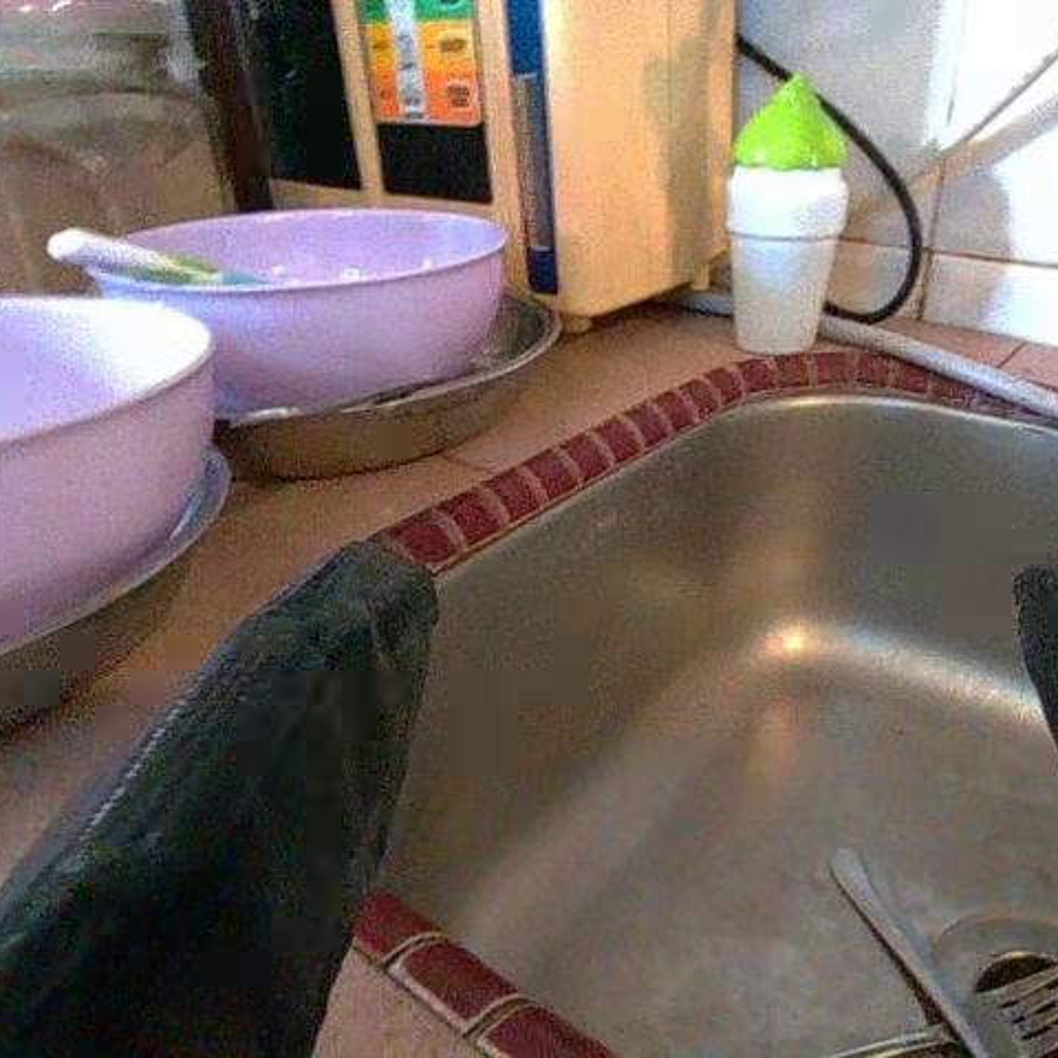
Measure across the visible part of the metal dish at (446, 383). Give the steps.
True size ≈ 11.6 cm
Endpoints: (246, 474), (558, 334)
Size in the image = √((558 - 246)² + (474 - 334)²) = 342 px
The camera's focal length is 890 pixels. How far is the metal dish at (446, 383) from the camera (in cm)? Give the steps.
Depth = focal length × true size / size in the image = 890 × 11.6 / 342 = 30.2 cm
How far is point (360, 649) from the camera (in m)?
0.076
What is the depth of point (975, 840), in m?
0.355
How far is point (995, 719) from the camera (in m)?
0.397
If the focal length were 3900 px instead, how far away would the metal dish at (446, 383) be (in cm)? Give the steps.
Depth = focal length × true size / size in the image = 3900 × 11.6 / 342 = 132.3 cm
